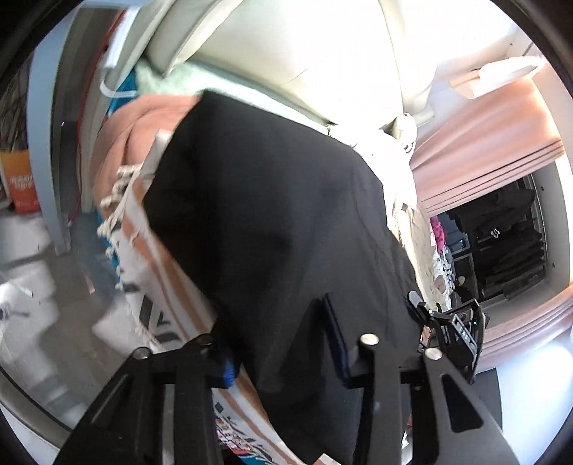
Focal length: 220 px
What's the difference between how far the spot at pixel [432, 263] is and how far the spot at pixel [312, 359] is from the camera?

approximately 137.8 centimeters

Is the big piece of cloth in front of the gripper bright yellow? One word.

No

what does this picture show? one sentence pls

A wide-angle wrist-camera view of a gripper at a big piece of black cloth draped over patterned and striped fabric.

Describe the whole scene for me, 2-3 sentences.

A fisheye view shows dark gripper fingers at the bottom edge, right up against a large piece of black fabric. Under and around the fabric are patterned and striped cloths, with white surfaces behind them. On the right there's an opening with dark items inside, and on the left a pale upright post stands by a greyish floor.

